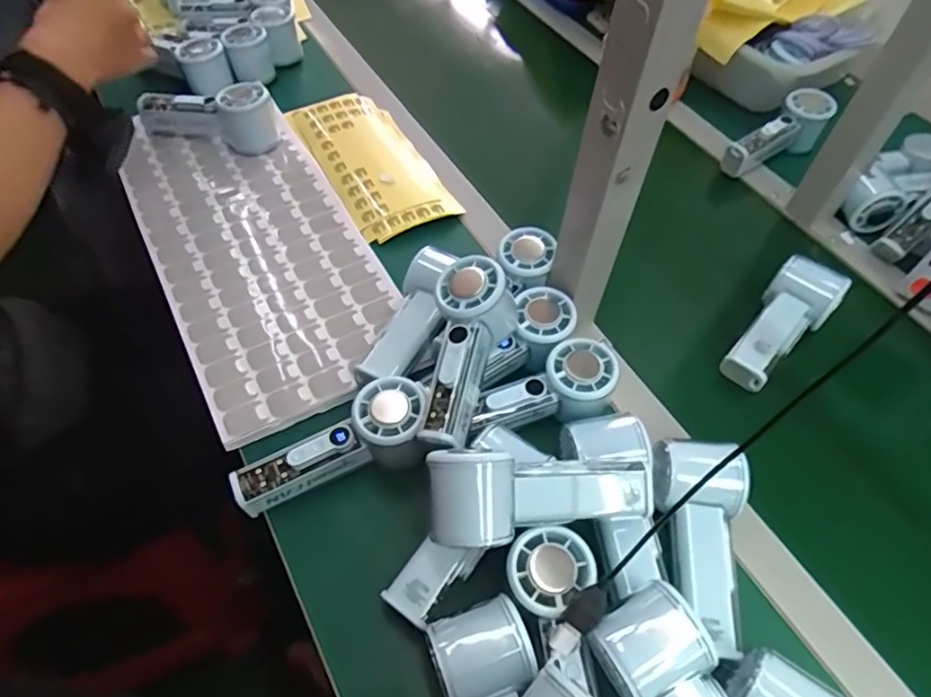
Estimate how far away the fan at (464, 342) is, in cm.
47.2
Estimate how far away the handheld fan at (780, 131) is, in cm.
74.4
